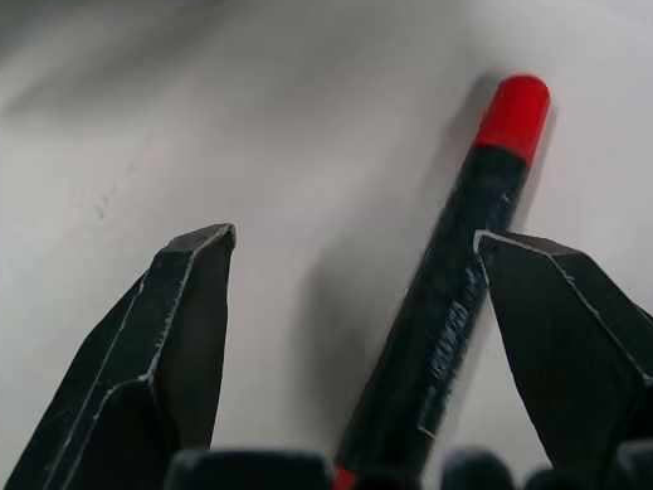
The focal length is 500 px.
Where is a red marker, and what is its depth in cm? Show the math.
Pixel: (451, 300)
Edges: (414, 276), (482, 299)
Span in pixels = √((482 − 414)² + (299 − 276)²) = 72 px
Real span ≈ 1.8 cm
Distance from the camera = focal length × real span ÷ span in pixels = 500 × 1.8 ÷ 72 = 12.5 cm
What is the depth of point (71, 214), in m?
0.153
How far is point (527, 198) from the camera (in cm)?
15.5
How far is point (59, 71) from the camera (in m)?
0.180
